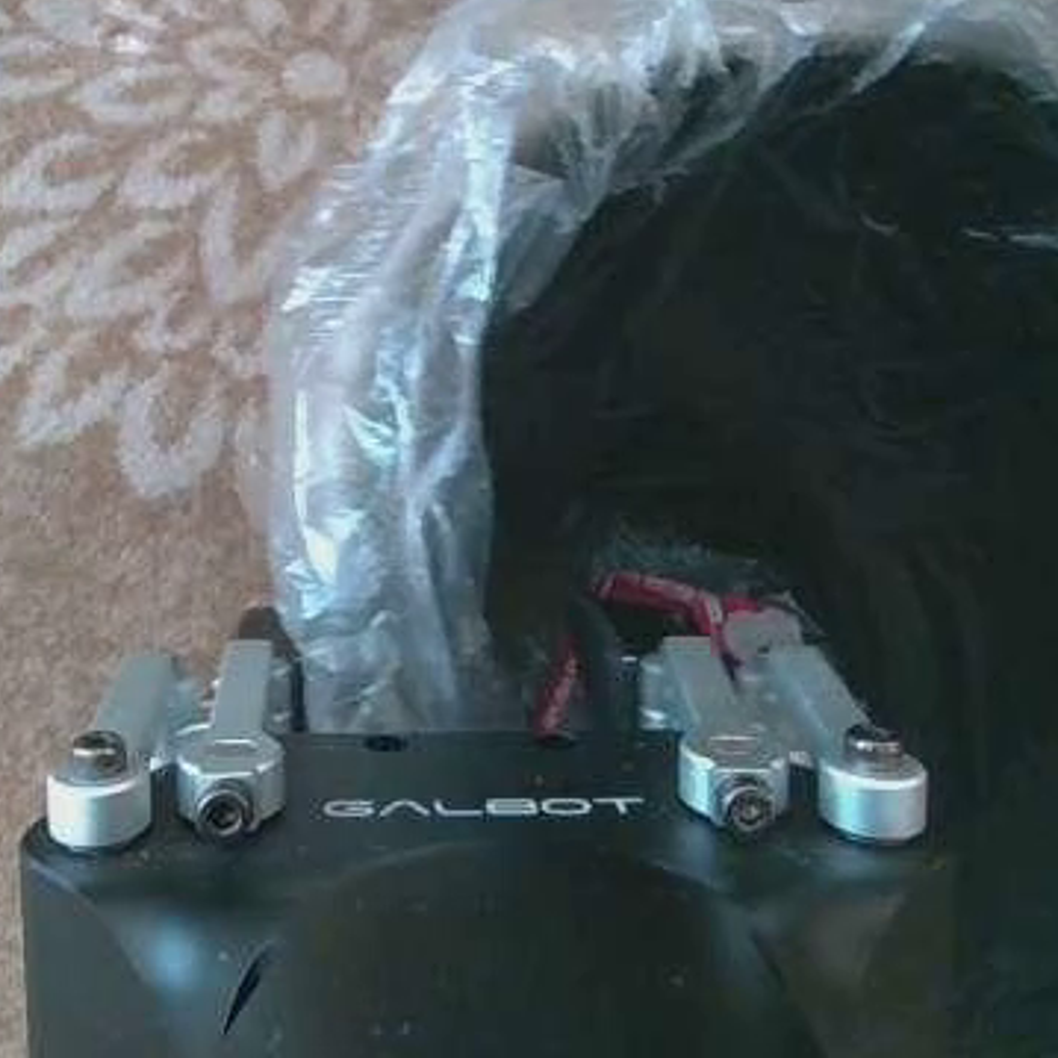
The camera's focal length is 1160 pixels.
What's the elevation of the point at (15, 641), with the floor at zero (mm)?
It's 0 mm up.

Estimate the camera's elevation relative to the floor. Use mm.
It's 424 mm up.

